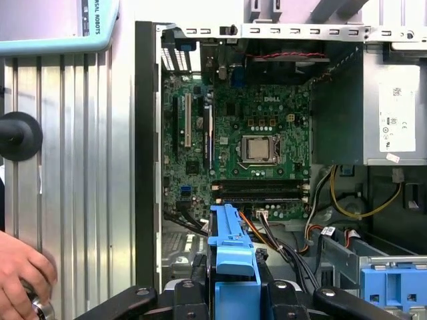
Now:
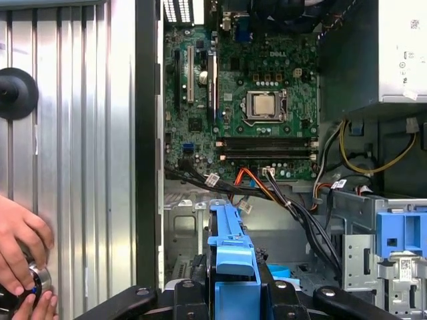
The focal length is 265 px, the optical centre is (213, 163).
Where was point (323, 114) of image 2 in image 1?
[315, 156]
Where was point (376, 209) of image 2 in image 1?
[360, 264]
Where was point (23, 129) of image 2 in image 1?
[28, 170]
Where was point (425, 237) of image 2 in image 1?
[405, 293]
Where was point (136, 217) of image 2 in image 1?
[136, 276]
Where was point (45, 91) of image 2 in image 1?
[49, 133]
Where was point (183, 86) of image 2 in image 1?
[181, 131]
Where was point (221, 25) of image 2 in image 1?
[217, 72]
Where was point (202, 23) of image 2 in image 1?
[199, 69]
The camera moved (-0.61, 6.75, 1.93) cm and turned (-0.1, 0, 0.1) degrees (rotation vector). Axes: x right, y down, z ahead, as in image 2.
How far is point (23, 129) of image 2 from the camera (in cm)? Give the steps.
Match in image 1: (28, 170)
Lens distortion: small
With the camera's turn undone = (28, 170) rotated by (0.1, 0, -0.1) degrees = (28, 170)
Parallax in y = 170 - 129 = 41 px
Pixels from centre = 170 - 163 = 7 px
Depth = (focal length * move down - pixels from centre * move ahead) / parallax = (265 * 6.75 - 7 * 1.93) / 41 = (1788.75 - 13.51) / 41 = 1775.24 / 41 = 43.3 cm
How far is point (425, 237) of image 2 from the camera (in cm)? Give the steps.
Match in image 1: (405, 293)
Lens distortion: small
With the camera's turn undone = (405, 293) rotated by (0.1, 0, -0.1) degrees = (405, 292)
Parallax in y = 292 - 237 = 55 px
Pixels from centre = 292 - 163 = 129 px
Depth = (focal length * move down - pixels from centre * move ahead) / parallax = (265 * 6.75 - 129 * 1.93) / 55 = (1788.75 - 248.97) / 55 = 1539.78 / 55 = 28.0 cm
